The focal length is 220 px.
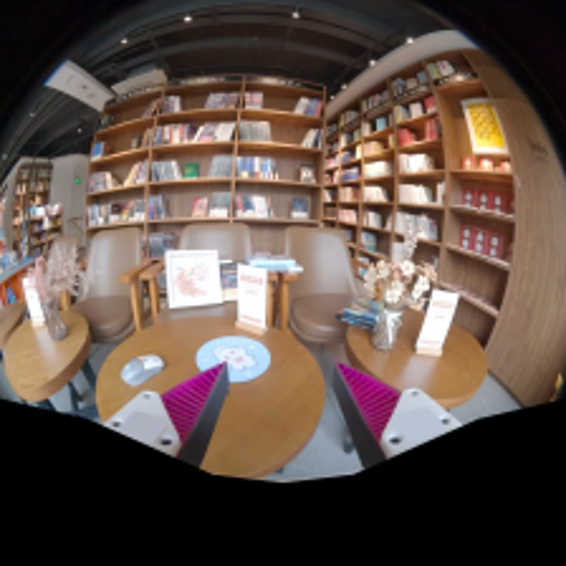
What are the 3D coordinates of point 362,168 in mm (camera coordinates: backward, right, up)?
(-2828, 1181, 1696)

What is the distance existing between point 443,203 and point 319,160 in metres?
1.335

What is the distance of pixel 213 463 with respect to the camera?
0.260 metres

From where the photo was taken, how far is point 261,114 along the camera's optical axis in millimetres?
1711

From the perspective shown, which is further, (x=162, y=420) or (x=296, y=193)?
(x=296, y=193)

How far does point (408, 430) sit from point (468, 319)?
7.252 feet

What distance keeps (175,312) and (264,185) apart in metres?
1.711

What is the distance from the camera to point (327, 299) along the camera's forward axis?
1.280 meters

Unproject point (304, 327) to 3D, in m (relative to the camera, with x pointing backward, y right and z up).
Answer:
(-1.007, 0.099, -0.209)

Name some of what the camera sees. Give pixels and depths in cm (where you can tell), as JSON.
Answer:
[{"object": "large yellow book", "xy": [486, 125]}, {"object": "dark ceiling", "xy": [253, 31]}, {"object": "sign stand", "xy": [438, 319], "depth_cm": 56.9}]

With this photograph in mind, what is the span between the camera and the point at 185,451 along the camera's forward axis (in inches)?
2.35

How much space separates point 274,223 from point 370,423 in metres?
2.403

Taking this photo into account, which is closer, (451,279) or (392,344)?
(392,344)

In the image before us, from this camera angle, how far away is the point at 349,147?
3.178m

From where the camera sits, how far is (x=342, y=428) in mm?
1082

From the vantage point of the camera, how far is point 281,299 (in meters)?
1.072

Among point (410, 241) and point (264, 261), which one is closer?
point (410, 241)

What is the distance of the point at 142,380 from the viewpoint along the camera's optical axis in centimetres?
40.9
